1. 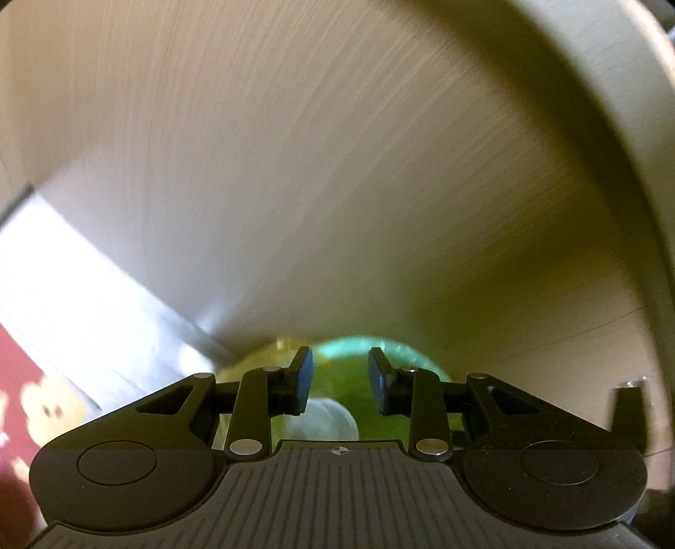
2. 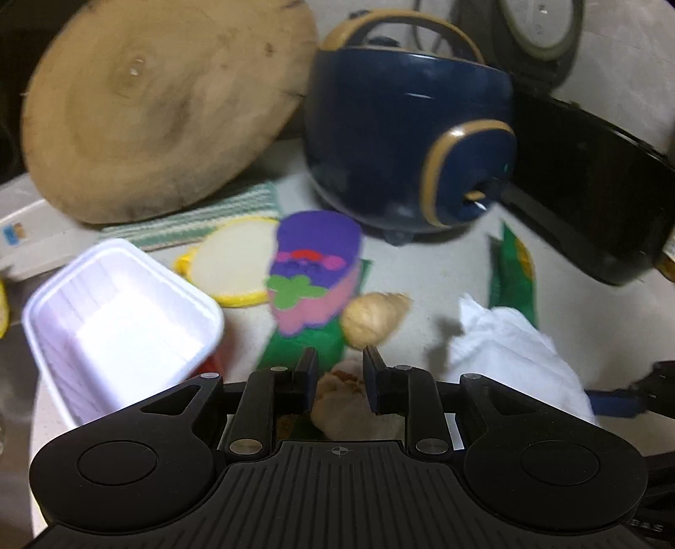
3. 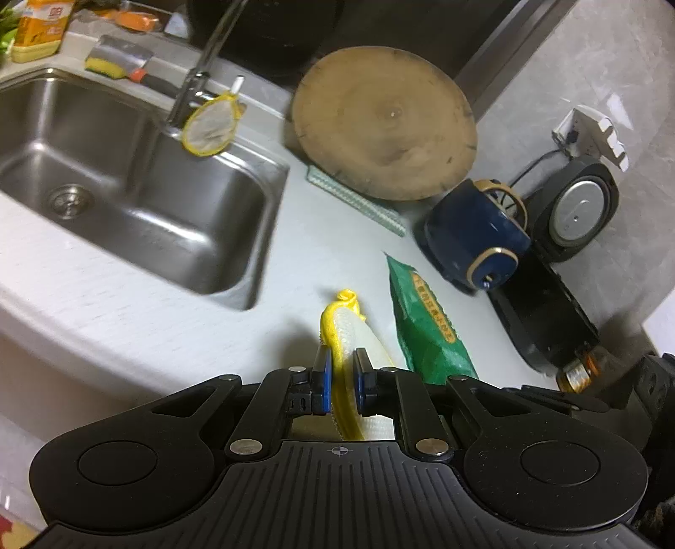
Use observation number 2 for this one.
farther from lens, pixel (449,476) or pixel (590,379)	pixel (590,379)
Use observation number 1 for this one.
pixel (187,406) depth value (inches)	3
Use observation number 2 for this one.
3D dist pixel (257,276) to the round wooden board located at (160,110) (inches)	9
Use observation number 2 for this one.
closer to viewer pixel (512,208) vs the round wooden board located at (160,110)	round wooden board located at (160,110)
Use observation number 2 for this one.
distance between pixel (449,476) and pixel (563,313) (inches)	11
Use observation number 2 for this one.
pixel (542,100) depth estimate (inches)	10
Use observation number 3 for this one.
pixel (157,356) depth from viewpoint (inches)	8
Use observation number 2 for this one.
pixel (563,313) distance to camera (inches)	10
